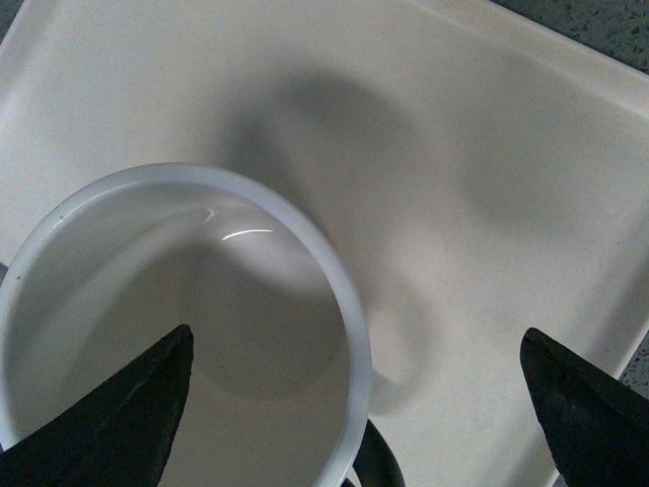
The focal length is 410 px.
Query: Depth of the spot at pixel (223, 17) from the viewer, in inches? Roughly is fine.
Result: Roughly 7 in.
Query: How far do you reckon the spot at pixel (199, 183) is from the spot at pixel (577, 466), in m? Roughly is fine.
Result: Roughly 0.10 m.
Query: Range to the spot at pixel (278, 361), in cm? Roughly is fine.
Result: Roughly 17 cm.
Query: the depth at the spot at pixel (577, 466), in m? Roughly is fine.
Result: Roughly 0.08 m.
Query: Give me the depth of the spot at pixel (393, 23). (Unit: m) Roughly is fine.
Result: Roughly 0.18 m.
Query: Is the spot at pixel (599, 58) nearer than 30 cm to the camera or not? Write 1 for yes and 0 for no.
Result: 1
